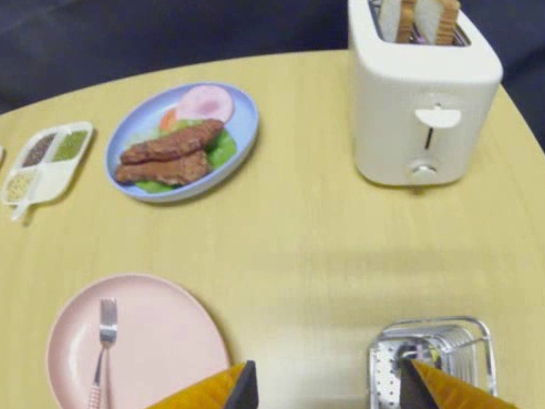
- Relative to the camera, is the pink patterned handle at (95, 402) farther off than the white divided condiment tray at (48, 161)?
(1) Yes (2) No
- (2)
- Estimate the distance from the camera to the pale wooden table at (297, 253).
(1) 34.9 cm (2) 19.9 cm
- (1)
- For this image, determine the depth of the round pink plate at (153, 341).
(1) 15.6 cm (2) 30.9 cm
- (2)
